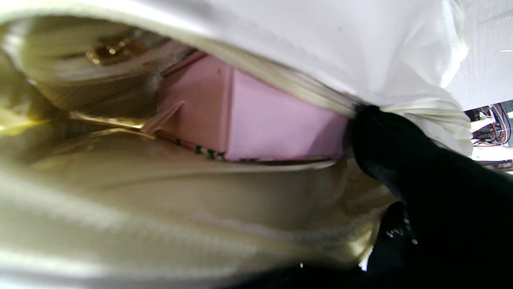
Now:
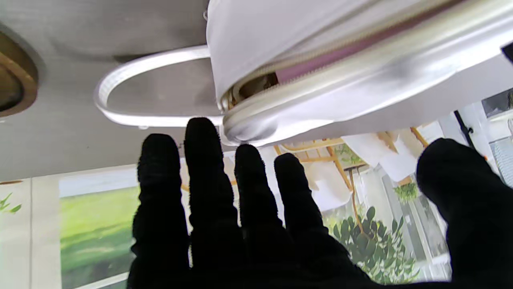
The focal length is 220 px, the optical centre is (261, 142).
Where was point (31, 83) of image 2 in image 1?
out of view
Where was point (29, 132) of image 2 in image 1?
out of view
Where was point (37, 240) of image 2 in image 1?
out of view
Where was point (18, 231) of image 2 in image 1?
out of view
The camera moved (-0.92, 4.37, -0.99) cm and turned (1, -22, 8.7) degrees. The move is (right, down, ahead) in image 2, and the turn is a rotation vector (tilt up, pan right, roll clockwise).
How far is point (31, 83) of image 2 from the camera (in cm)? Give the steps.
Same point in image 1: out of view, so can't triangulate
Depth by eye ≈ 14.9 cm
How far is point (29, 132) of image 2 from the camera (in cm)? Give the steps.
Same point in image 1: out of view, so can't triangulate
Depth by eye ≈ 23.2 cm
